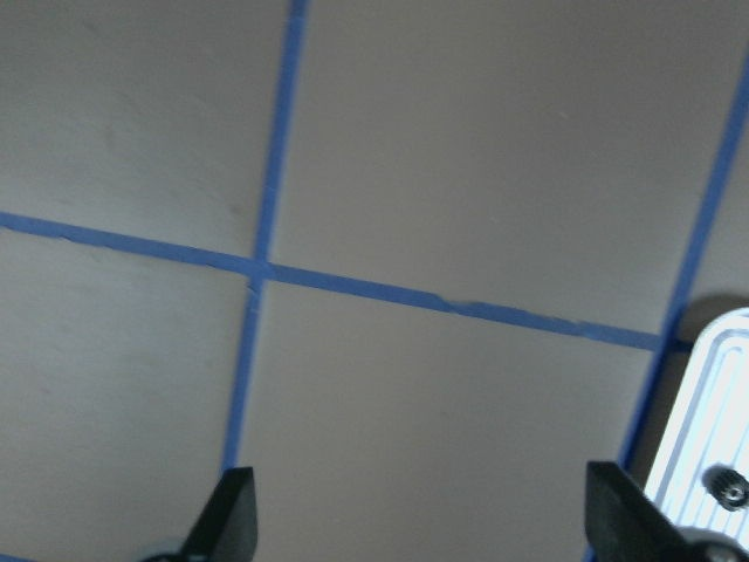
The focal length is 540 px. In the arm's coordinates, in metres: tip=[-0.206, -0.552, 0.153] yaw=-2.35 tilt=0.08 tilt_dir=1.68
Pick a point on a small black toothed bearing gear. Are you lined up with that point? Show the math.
Small black toothed bearing gear: pixel (723, 482)
Where the gripper would land: (411, 331)
Gap right in the image: about 0.187 m
Gap up in the image: about -0.095 m
Image right, in the arm's axes = (cos(yaw), sin(yaw)) = (cos(-2.35), sin(-2.35)) = (-0.703, -0.711)
Image up, in the arm's axes = (-sin(yaw), cos(yaw)) = (0.711, -0.703)
Move = gap right * image right + gap up * image up = 0.187 * (-0.703, -0.711) + (-0.095) * (0.711, -0.703) = (-0.199, -0.066) m
Target = tip + move = (-0.206, -0.552) + (-0.199, -0.066) = (-0.405, -0.618) m
Length of the move = sqrt((-0.199)^2 + (-0.066)^2) = 0.210 m
Lined up (within 0.02 m)? 0.210 >= 0.02, so no
